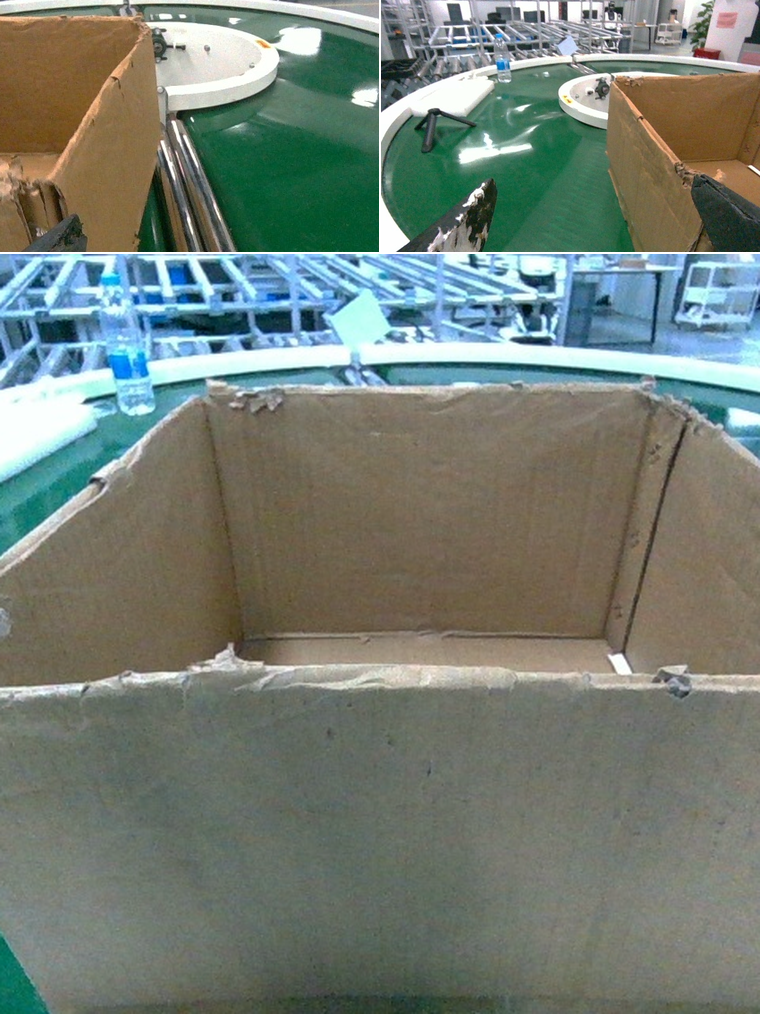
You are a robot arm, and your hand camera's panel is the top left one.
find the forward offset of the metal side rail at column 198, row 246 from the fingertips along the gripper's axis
~0.215 metres

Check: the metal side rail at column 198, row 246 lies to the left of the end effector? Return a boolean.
true

